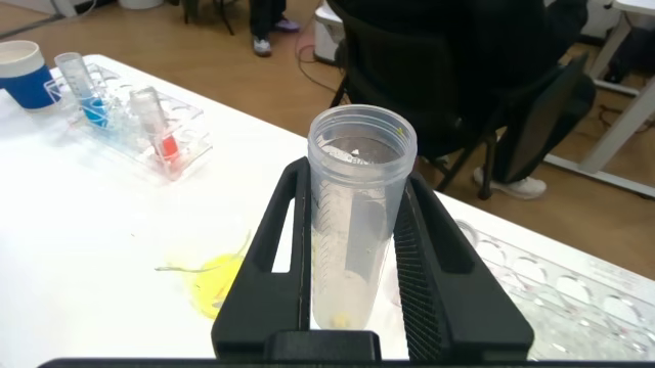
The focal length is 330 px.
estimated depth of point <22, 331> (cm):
32.0
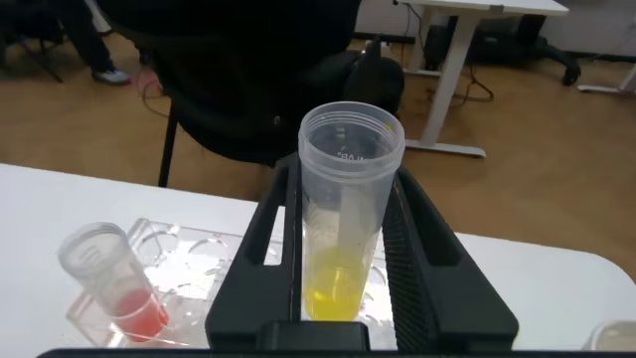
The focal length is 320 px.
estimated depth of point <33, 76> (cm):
211.7
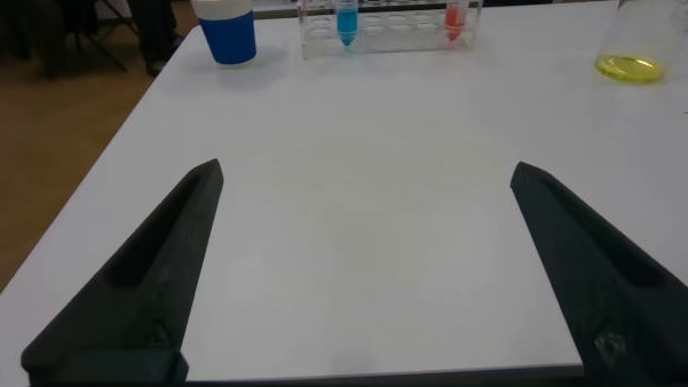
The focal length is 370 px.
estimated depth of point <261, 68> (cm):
49.4
